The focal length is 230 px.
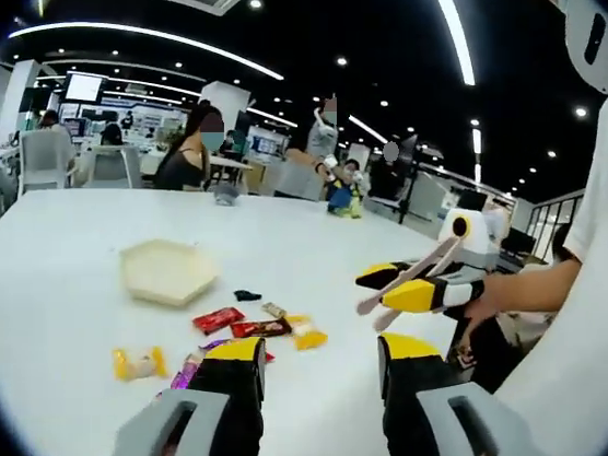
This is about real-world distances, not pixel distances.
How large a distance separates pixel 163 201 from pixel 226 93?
5194 mm

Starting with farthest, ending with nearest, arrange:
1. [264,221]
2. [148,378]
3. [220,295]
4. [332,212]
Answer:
[332,212] > [264,221] > [220,295] > [148,378]

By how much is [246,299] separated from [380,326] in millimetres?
286

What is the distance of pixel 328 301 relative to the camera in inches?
18.97

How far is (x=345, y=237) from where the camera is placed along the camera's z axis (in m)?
0.983

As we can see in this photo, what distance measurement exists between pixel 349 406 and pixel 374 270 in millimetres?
190

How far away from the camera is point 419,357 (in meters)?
0.077

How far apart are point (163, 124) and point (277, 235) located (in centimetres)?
591.2

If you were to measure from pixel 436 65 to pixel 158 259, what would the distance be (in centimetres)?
362.4

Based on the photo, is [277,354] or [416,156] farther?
[416,156]

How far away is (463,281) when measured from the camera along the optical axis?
0.604ft

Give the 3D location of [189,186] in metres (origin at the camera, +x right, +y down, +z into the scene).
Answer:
(-0.580, -0.209, 1.060)

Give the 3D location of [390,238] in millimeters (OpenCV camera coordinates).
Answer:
(465, 59, 1182)

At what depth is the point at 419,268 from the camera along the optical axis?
0.230 meters

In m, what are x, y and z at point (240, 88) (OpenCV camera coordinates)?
(-1.621, -3.437, 4.818)

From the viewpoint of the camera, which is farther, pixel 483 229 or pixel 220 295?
pixel 220 295

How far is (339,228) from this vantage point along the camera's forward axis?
1.120 metres

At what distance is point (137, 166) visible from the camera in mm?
1115

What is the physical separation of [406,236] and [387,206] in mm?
673

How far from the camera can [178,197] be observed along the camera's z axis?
902 mm

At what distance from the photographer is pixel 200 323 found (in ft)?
0.991

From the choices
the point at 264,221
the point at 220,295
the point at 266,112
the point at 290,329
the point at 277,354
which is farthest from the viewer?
the point at 266,112

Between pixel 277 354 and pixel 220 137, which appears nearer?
pixel 277 354
